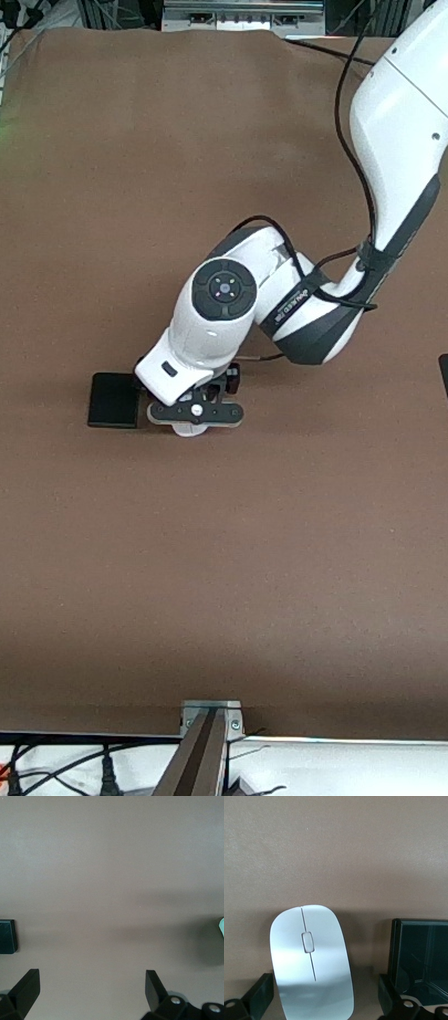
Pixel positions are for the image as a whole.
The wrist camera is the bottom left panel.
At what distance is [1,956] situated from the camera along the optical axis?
1.467 feet

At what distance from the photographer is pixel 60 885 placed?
0.405 m

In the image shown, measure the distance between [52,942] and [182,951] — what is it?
31.8 cm

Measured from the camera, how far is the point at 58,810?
369mm

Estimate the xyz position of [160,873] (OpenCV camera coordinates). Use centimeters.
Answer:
(10.5, -7.5, 39.9)

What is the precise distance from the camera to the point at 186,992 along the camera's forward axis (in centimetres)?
46.9

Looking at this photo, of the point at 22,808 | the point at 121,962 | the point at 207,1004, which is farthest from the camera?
the point at 121,962

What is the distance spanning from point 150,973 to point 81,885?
0.302 metres

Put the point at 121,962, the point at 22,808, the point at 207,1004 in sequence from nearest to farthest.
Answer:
1. the point at 207,1004
2. the point at 22,808
3. the point at 121,962

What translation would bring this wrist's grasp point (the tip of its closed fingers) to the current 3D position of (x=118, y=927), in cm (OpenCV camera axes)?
(3.1, -1.5, 26.5)

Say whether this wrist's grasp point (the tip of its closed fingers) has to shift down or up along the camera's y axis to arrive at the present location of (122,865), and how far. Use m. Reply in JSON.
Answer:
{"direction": "up", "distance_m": 0.153}

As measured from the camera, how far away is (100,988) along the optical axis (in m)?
0.467

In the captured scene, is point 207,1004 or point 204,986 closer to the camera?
point 207,1004

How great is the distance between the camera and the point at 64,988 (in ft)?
1.534

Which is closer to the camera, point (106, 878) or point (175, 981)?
point (106, 878)

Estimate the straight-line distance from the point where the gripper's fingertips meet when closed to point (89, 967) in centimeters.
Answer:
30.6

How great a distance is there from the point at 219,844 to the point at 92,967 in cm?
39.9

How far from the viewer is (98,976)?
45.9cm

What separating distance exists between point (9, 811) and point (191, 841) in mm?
388

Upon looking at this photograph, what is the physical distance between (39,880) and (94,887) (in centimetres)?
12.5

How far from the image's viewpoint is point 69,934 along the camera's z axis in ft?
1.419

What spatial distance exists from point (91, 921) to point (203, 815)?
32.6 centimetres

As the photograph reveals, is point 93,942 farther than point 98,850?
Yes

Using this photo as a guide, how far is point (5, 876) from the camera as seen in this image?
1.313 ft

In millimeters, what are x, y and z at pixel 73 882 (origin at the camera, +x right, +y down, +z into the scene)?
(-87, -58, 403)

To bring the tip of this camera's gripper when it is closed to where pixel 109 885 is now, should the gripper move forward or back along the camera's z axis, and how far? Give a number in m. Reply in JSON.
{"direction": "forward", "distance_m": 0.242}

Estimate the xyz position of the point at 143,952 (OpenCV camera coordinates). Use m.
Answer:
(0.078, 0.108, 0.443)
